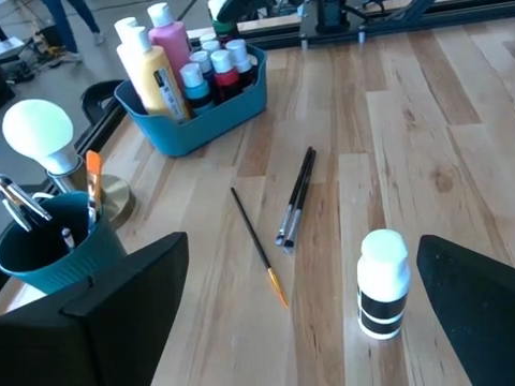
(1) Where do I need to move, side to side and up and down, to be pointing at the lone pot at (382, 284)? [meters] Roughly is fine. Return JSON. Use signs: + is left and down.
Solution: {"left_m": -0.06, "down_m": 0.07}
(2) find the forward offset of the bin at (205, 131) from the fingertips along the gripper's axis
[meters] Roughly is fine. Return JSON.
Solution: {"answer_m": 0.39}
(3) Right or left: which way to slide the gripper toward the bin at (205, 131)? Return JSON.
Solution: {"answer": "left"}
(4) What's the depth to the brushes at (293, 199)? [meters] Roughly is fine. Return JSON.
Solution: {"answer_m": 0.39}
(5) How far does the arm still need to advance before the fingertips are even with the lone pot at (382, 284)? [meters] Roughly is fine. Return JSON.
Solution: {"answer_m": 0.09}
